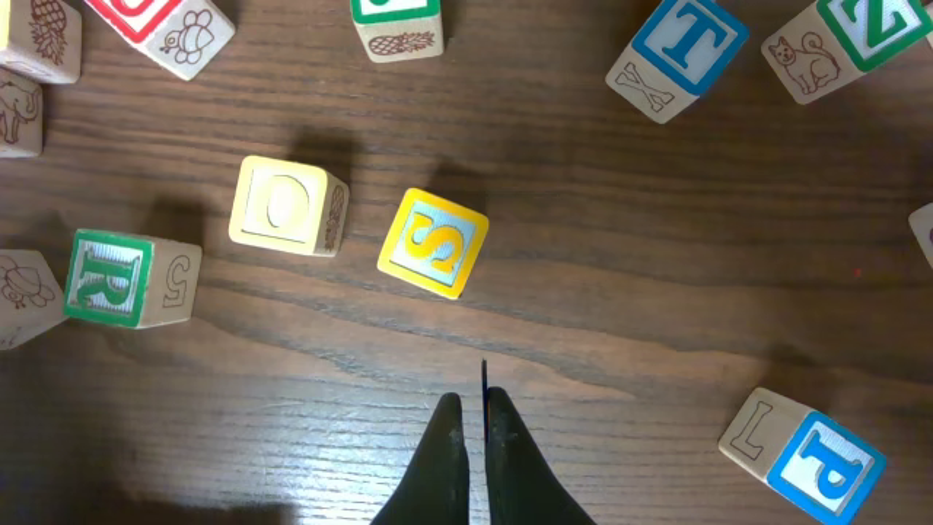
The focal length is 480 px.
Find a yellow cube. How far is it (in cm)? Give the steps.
Pixel: (293, 197)
Opposite edges: (236, 197), (344, 217)
Size in the image = √((344 − 236)² + (217 − 197)²) = 110 px
Real size ≈ 3.8 cm
Distance = focal length × real size ÷ size in the image = 480 × 3.8 ÷ 110 = 16.6 cm
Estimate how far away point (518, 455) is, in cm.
6.9
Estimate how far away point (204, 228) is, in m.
0.188
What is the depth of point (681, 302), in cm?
18.5
